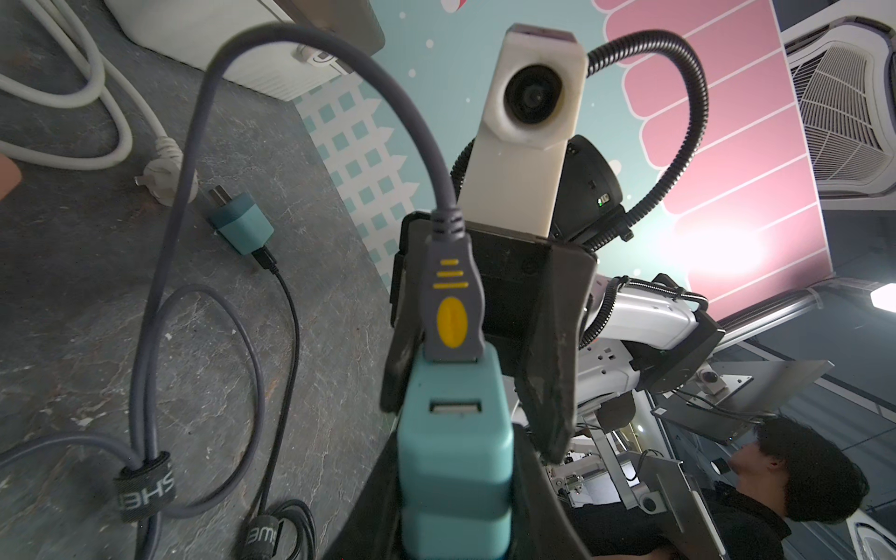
**What's the actual width across the teal adapter @ x=238, y=220?
A: 4 cm B: 9 cm**
A

**What is the distance between the plug @ x=160, y=176 and the teal adapter @ x=238, y=220, measured point to point?
A: 6 cm B: 3 cm**
A

**Which of the two, the teal adapter @ x=238, y=220 or the plug @ x=160, y=176, is further from the camera?
A: the plug B: the teal adapter**
B

